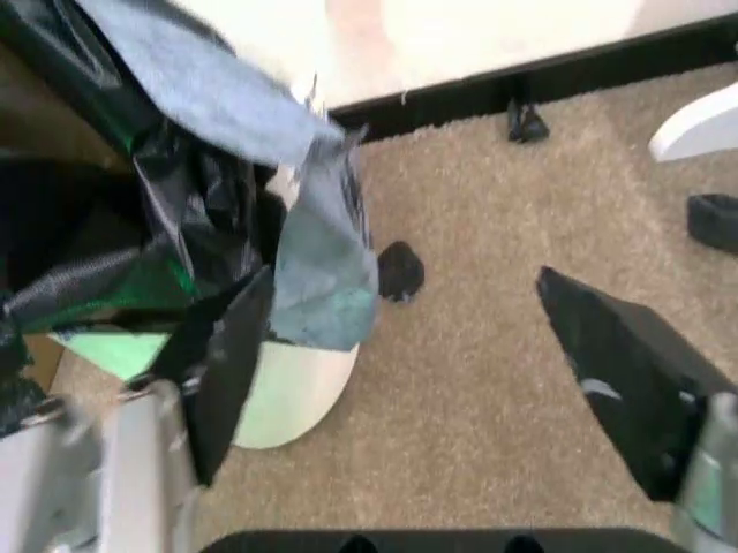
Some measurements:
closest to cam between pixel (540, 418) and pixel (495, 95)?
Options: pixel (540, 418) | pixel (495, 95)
pixel (540, 418)
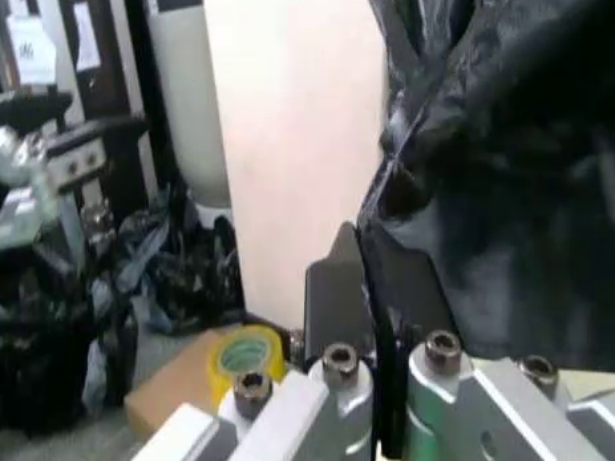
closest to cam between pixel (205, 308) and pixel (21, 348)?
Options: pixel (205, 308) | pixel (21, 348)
pixel (21, 348)
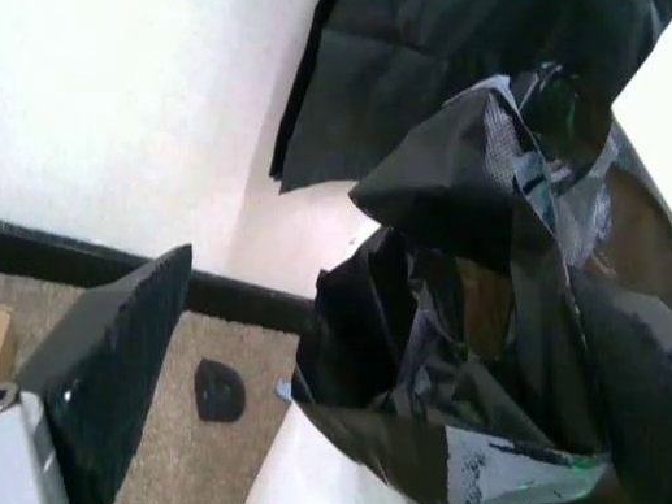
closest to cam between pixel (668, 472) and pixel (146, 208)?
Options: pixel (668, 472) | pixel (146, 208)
pixel (668, 472)
